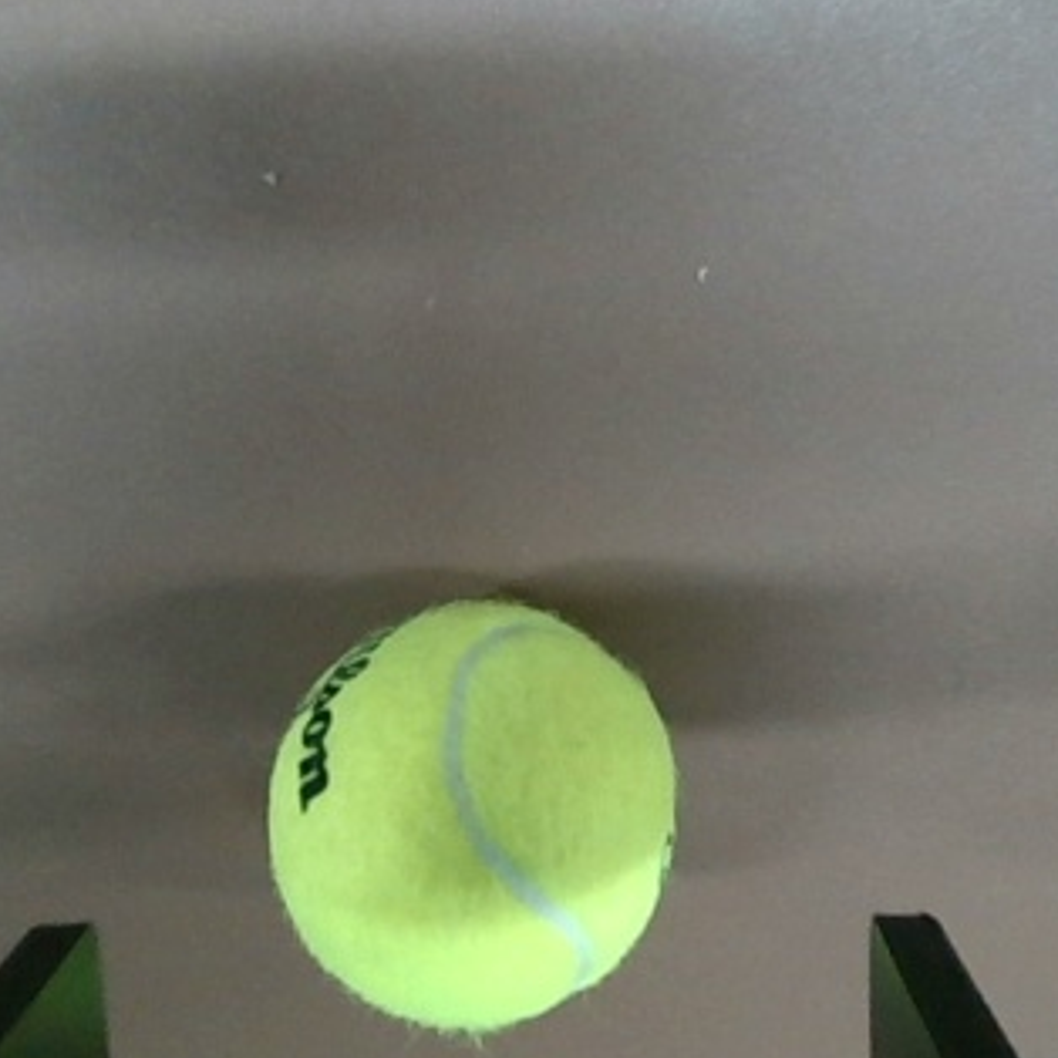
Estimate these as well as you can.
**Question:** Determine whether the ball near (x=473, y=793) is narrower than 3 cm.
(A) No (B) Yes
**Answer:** A

